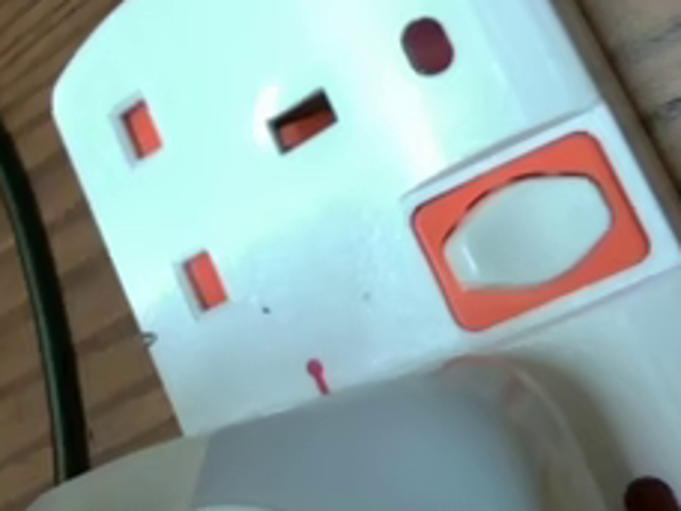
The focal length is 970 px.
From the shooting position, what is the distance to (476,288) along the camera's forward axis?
0.112 m

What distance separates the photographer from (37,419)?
0.177 meters

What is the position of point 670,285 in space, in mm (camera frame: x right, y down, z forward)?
(35, 3, 110)

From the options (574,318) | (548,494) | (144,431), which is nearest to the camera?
(548,494)

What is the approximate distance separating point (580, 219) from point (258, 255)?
0.039 meters

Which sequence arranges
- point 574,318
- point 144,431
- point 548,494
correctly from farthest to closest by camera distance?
point 144,431
point 574,318
point 548,494

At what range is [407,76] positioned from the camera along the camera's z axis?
114mm

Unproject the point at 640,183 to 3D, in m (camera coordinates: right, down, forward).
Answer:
(0.032, -0.008, 0.112)

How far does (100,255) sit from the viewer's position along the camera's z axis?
0.167 meters

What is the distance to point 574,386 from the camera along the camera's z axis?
0.107m

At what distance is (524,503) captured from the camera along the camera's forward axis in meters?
0.083

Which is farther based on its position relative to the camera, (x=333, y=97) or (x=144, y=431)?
(x=144, y=431)

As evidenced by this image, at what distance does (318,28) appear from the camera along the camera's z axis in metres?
0.118

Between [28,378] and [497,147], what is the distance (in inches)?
4.16

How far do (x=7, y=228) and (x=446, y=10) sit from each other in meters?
0.100

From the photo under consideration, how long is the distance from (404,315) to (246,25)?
1.63 inches

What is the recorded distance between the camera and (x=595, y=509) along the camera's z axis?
3.65 inches

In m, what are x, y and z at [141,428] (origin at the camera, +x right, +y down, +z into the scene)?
(-0.035, 0.030, 0.166)

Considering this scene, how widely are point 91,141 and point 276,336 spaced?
3.9 centimetres

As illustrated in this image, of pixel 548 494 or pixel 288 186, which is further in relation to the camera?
pixel 288 186

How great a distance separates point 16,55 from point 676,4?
110 millimetres

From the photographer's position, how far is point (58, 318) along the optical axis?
0.170m
